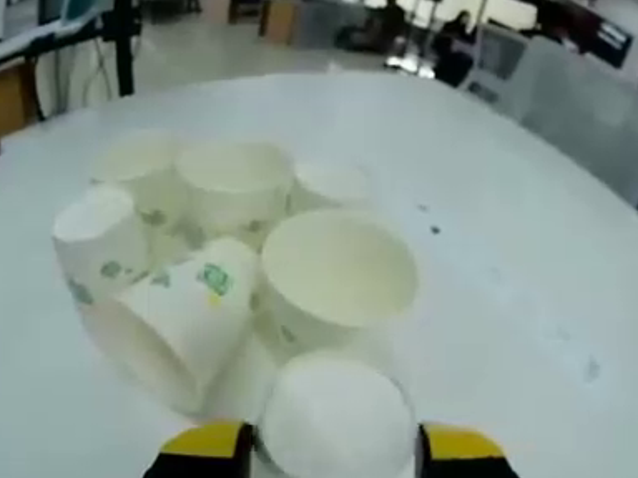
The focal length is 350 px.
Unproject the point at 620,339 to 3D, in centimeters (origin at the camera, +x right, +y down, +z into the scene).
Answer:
(31.6, 9.6, 25.8)

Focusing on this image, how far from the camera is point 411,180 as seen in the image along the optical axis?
0.407m

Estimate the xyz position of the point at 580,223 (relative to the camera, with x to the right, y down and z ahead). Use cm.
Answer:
(39.3, -3.4, 42.8)

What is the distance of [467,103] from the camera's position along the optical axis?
2.617 ft

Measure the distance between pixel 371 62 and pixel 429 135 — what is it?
474.0 centimetres

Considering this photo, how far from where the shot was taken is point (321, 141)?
44.7cm

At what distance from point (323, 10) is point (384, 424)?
215.52 inches

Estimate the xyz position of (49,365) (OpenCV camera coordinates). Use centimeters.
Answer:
(-17.6, 7.7, 16.8)

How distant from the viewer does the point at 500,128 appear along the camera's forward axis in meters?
0.689

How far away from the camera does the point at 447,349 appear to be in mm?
229

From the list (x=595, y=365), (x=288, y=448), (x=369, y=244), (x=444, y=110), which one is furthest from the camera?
(x=444, y=110)

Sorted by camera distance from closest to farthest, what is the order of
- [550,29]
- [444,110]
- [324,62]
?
[444,110], [550,29], [324,62]

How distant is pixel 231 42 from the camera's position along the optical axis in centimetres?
457.1

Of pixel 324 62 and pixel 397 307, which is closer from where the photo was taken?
pixel 397 307

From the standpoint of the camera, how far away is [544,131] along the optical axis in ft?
2.360

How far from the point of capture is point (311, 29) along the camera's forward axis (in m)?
4.562

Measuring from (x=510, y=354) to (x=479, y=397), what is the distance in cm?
5.4

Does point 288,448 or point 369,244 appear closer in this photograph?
point 288,448

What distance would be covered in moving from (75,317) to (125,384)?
0.225ft

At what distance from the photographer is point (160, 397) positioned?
0.173m

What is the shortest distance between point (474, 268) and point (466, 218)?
0.268 ft

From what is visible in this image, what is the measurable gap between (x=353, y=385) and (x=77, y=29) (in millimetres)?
605

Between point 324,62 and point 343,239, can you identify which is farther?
point 324,62
